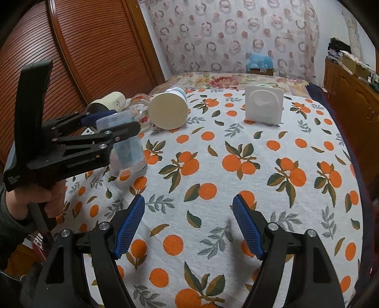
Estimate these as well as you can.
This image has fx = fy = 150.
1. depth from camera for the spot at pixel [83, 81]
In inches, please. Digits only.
26.2
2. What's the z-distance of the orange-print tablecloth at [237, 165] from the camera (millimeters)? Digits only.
175
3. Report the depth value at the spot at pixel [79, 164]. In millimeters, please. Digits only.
101
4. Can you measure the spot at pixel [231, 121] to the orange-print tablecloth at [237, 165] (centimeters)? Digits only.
9.8
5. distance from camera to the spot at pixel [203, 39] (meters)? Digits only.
1.494
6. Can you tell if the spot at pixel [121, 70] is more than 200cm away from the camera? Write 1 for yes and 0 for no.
0
